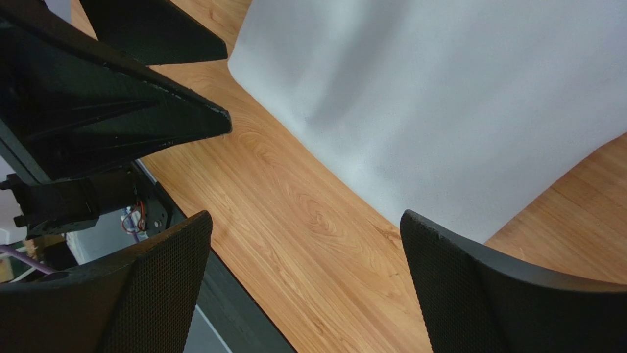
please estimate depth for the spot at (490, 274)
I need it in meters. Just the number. 0.076
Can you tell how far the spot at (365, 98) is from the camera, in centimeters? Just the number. 20.6
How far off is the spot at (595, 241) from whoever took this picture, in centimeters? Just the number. 16.3
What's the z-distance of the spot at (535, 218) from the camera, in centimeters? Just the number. 17.7
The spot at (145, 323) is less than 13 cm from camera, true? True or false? true
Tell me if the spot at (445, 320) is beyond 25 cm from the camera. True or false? false
